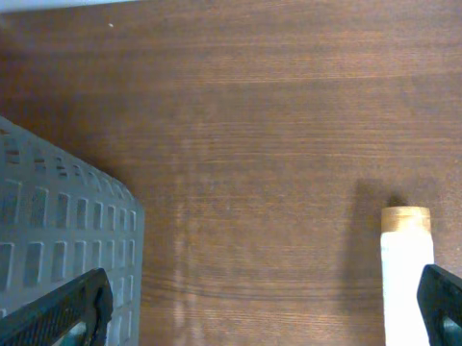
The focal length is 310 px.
- Approach-axis distance from fingertips to the grey slotted basket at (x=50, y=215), please.
- 111 mm.
- Where's the grey slotted basket relative to the claw, left or right?
- Left.
